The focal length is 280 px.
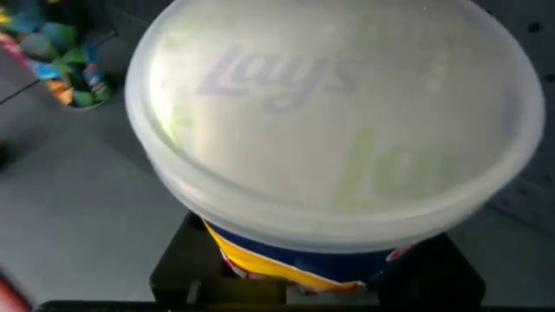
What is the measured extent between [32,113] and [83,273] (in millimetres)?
238

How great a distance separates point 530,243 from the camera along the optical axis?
0.258 meters

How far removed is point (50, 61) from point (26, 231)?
0.174m

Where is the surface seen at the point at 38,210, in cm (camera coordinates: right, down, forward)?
(-23.7, 5.2, 27.9)

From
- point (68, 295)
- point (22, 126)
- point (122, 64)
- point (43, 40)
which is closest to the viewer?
point (68, 295)

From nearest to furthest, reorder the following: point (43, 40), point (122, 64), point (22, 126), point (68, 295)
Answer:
1. point (68, 295)
2. point (43, 40)
3. point (22, 126)
4. point (122, 64)

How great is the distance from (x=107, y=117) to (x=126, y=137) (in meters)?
0.046

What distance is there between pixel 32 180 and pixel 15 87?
0.178 meters

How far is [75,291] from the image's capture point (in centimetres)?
23.5

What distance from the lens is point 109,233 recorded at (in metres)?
0.264

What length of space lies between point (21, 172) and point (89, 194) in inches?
3.53

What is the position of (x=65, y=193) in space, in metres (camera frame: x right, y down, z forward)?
(-0.218, 0.037, 0.289)

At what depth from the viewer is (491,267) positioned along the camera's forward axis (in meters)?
0.245

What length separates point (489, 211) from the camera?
0.274 meters

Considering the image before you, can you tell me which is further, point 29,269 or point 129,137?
point 129,137

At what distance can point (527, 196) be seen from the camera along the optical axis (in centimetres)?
24.9

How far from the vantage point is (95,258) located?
251 mm

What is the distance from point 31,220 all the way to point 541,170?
0.451 metres

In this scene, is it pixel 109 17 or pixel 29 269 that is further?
pixel 109 17

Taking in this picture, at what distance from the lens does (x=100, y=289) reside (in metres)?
0.236

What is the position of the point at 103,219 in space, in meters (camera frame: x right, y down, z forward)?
(-0.168, 0.060, 0.272)

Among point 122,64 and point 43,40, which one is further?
point 122,64

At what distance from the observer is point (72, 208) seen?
0.918 ft
